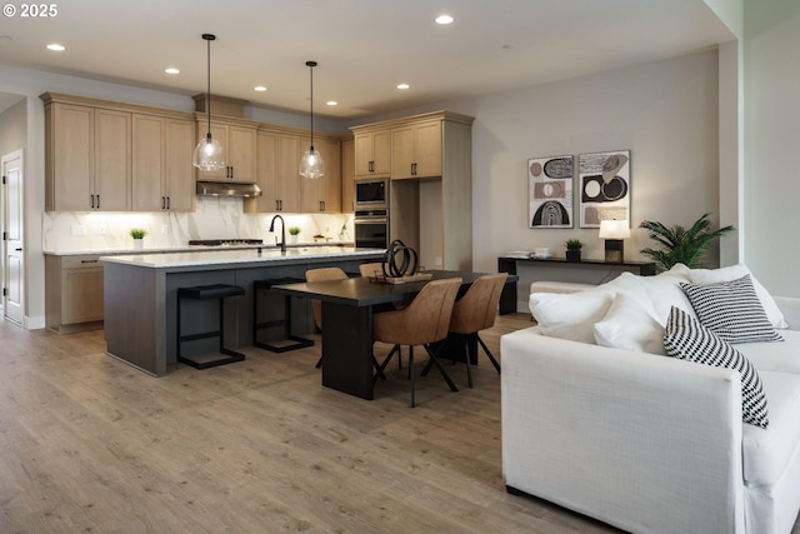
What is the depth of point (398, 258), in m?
4.227
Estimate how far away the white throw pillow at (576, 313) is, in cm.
243.6
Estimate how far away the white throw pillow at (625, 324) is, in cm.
221.5
